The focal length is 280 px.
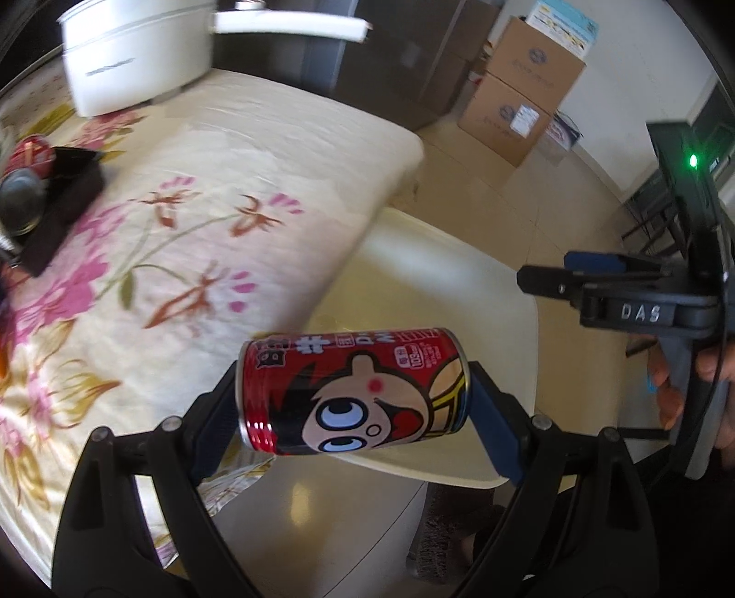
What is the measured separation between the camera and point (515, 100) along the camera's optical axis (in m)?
0.78

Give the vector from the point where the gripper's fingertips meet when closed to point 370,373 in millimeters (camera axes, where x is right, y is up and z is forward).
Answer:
(5, 6, -37)

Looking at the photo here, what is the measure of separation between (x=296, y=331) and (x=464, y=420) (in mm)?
93

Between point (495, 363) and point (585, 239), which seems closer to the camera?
point (495, 363)

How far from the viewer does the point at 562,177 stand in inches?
46.92

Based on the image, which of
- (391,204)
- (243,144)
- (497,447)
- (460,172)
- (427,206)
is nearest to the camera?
(497,447)

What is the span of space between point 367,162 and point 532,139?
1075 mm

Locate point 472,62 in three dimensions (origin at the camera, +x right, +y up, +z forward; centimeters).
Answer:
(46.1, 88.8, 76.7)

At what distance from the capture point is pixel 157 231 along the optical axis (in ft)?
0.48

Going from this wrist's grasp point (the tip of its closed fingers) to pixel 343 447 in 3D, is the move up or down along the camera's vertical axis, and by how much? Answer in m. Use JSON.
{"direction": "down", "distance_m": 0.022}

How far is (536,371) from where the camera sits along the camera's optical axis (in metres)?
0.22

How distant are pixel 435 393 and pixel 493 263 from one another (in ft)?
0.74

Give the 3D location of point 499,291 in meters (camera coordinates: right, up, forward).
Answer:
(0.162, -0.002, 0.289)

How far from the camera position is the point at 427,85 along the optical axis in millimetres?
630

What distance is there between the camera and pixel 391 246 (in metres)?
0.30

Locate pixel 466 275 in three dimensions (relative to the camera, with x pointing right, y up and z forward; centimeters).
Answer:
(12.2, 1.6, 29.3)

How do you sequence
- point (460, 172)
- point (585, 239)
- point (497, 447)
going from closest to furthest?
point (497, 447), point (460, 172), point (585, 239)

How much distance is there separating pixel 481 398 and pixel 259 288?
11.9cm

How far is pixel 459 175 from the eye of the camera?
806mm

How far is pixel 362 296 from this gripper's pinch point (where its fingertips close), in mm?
266

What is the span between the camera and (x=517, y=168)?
0.99 metres

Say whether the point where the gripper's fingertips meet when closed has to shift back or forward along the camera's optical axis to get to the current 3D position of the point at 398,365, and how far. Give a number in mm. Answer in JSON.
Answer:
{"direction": "back", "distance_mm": 35}

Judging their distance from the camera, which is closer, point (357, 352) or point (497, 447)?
point (497, 447)

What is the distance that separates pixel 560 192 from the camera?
1.06 metres

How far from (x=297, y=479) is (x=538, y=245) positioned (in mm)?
884

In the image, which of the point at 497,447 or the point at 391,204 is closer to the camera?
the point at 497,447

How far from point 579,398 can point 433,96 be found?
994 millimetres
